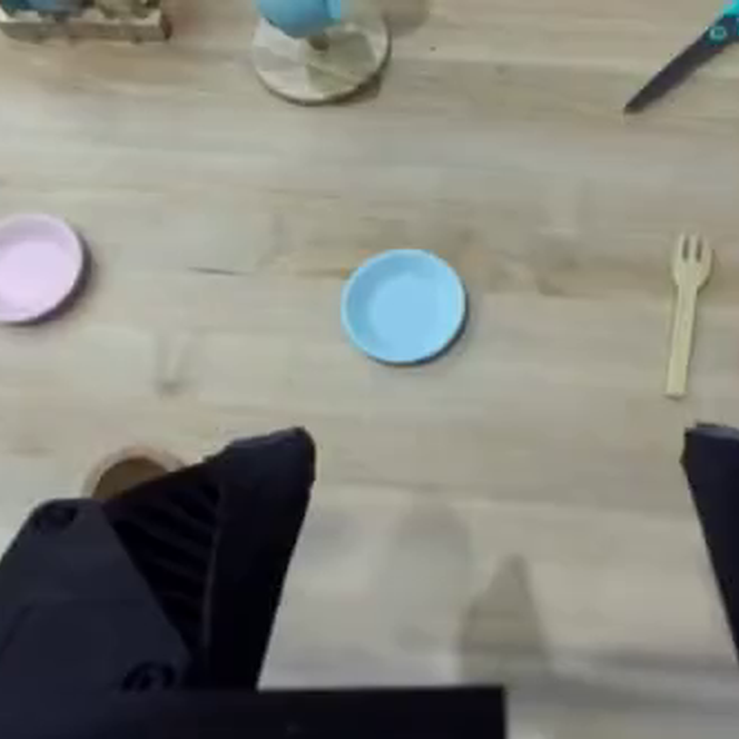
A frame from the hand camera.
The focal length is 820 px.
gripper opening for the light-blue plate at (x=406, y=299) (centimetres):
7.9
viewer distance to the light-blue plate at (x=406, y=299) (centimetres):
52.5
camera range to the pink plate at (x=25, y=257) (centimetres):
54.4
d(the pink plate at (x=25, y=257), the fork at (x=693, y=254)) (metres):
0.443
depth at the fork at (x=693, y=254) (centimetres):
53.0
